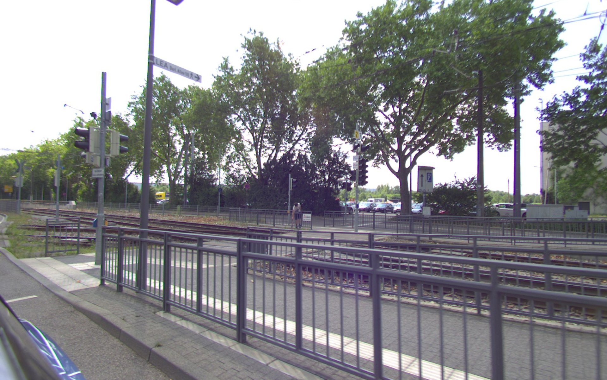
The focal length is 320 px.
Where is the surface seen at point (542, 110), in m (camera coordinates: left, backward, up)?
(-15.99, -20.67, 4.99)

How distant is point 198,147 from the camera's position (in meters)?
59.5

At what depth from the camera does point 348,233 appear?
12440mm

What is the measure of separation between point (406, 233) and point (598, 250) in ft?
19.4

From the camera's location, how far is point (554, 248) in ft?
33.7

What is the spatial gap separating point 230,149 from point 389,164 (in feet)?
68.2

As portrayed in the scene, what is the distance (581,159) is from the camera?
20.9 metres

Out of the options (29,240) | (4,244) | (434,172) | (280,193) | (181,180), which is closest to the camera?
(4,244)

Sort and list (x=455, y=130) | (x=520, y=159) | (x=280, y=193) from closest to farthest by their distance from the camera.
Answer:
1. (x=520, y=159)
2. (x=455, y=130)
3. (x=280, y=193)

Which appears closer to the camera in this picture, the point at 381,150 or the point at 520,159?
the point at 520,159

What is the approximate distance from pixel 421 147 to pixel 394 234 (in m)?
15.5

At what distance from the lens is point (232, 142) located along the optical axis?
39524 mm

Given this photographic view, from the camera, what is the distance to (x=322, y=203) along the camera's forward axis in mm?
31670

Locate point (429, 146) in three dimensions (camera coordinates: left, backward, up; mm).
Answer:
(-11046, -26704, 3528)

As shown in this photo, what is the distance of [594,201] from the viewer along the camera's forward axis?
48530 mm

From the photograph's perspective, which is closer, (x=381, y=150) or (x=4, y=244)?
(x=4, y=244)

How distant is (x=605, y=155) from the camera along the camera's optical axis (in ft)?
63.0

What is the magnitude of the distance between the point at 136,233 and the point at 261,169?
22.9 m

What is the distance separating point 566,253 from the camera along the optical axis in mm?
8874

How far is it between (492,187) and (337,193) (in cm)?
1386

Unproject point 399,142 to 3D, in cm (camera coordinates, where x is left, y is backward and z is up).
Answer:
(-837, -2619, 379)

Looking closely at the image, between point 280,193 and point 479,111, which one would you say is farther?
point 280,193

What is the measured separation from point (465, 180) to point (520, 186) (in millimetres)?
3502
